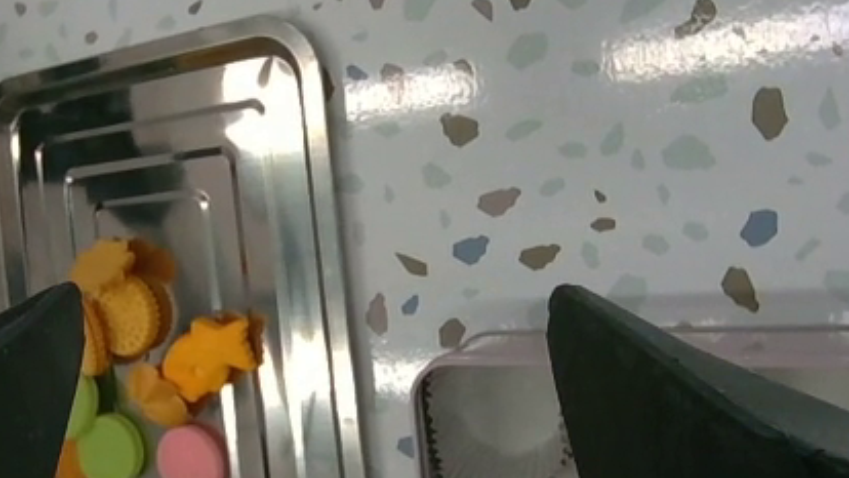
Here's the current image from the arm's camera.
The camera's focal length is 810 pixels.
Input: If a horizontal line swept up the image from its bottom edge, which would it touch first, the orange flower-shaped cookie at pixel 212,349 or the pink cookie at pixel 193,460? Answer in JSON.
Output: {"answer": "the pink cookie"}
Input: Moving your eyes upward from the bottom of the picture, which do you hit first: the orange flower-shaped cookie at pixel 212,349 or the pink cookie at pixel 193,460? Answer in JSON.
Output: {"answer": "the pink cookie"}
